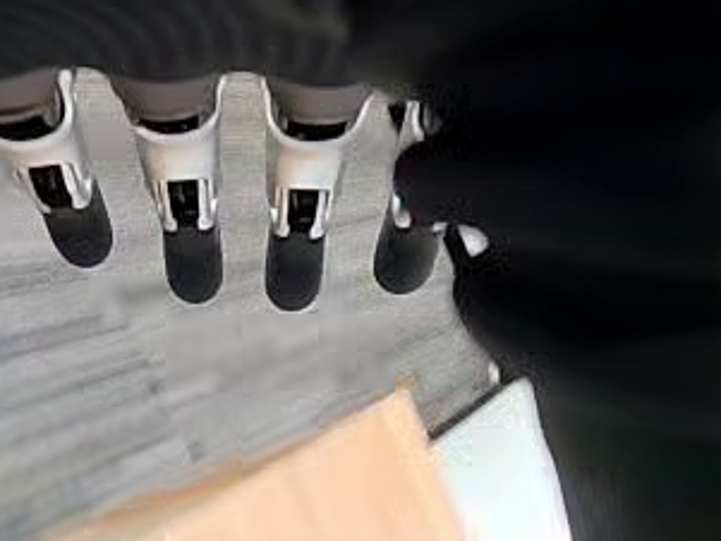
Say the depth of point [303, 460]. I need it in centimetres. The camera sees point [303, 460] at a depth of 35.3 centimetres.
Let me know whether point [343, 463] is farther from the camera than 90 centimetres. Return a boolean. False
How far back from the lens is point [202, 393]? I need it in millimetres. The distance between the lens and point [202, 393] is 800 millimetres.
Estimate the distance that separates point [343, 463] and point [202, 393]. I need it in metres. The distance separating point [343, 463] and point [202, 393] is roughly 0.458 metres.
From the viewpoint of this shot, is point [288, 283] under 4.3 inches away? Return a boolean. False
